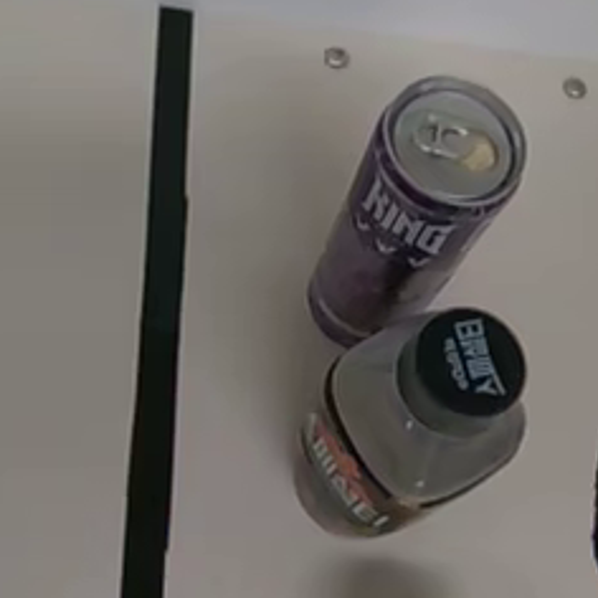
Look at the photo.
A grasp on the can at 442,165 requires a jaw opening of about 5.2 centimeters.
